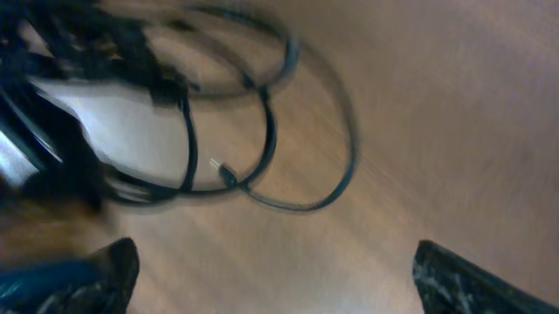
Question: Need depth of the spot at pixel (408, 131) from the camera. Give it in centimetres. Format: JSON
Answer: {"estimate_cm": 35.8}

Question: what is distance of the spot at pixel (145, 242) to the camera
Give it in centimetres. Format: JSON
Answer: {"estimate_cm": 35.2}

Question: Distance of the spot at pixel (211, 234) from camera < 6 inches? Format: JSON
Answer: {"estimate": false}

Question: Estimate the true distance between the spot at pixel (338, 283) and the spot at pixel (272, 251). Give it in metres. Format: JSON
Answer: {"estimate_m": 0.085}

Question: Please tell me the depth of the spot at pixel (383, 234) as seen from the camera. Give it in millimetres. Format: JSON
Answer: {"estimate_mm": 337}

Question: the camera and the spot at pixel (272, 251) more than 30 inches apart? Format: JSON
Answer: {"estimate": false}

